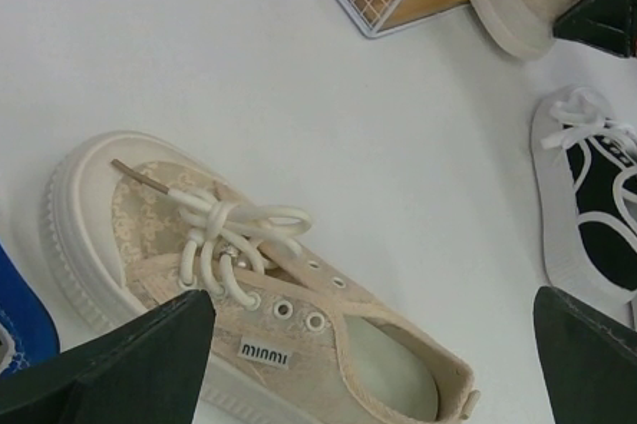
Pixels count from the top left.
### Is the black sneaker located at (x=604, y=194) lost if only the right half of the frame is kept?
no

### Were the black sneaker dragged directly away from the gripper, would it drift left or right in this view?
right

